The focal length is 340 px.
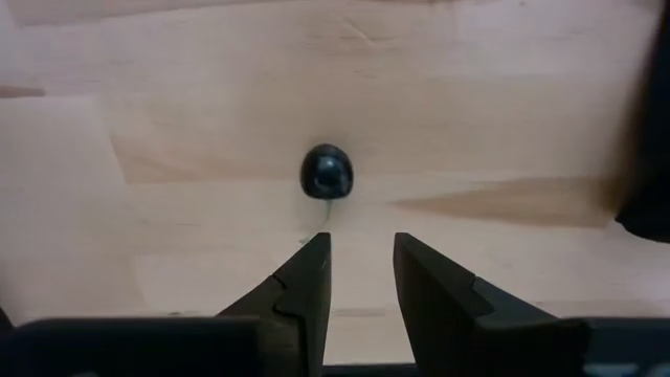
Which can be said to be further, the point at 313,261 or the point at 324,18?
the point at 324,18

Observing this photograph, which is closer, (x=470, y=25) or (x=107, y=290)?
(x=470, y=25)

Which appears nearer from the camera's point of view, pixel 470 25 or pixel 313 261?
pixel 313 261

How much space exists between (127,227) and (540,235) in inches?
9.04

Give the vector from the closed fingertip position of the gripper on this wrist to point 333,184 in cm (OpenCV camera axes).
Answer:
(-1.2, -2.2, 4.0)

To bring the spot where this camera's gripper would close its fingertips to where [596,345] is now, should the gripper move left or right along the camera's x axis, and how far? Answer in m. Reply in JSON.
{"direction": "right", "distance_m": 0.018}

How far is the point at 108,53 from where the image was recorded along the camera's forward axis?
5.85 inches

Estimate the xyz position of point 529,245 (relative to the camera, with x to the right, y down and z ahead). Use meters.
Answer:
(0.105, 0.030, 0.185)

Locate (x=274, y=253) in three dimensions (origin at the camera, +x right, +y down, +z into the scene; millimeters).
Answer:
(-36, 36, 197)

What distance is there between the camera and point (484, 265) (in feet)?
0.630

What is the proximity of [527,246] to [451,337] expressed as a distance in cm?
14.5

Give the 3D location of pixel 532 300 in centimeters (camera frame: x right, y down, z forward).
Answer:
(11.7, 6.5, 20.3)

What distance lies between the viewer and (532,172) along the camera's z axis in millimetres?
166

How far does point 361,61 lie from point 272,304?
118 mm

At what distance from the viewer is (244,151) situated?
0.168 metres

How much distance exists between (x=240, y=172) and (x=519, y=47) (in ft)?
0.462

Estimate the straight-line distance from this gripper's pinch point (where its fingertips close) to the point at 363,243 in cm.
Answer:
8.3

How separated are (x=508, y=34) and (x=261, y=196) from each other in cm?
13.7

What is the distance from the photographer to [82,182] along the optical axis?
0.178 meters

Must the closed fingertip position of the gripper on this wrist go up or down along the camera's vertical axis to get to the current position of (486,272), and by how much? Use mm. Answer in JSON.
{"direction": "down", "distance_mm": 28}

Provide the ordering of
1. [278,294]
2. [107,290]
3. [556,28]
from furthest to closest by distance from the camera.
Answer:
[107,290] > [556,28] > [278,294]

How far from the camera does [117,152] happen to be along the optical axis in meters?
0.170

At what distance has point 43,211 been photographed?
0.615 feet

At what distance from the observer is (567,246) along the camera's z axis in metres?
0.185

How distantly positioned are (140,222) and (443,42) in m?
0.181

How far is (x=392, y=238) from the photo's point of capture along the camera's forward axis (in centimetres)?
19.0

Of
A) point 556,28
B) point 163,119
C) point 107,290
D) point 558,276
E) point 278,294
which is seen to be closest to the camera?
point 278,294
